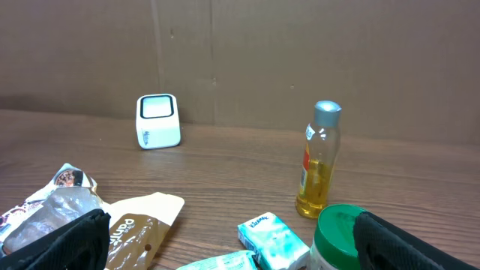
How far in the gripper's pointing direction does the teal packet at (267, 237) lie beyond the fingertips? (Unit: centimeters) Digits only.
13.5
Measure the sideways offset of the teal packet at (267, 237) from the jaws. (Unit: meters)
right by 0.033
